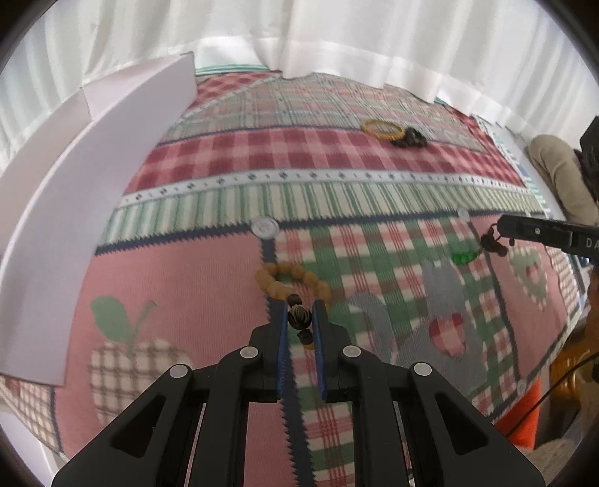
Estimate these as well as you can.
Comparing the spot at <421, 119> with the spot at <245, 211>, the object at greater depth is the spot at <421, 119>.
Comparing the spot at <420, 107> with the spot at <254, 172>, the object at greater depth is the spot at <420, 107>.
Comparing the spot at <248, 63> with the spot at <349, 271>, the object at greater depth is the spot at <248, 63>.
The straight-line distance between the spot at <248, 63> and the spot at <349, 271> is five hundred thirty-four millimetres.
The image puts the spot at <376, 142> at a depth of two hundred ninety millimetres.
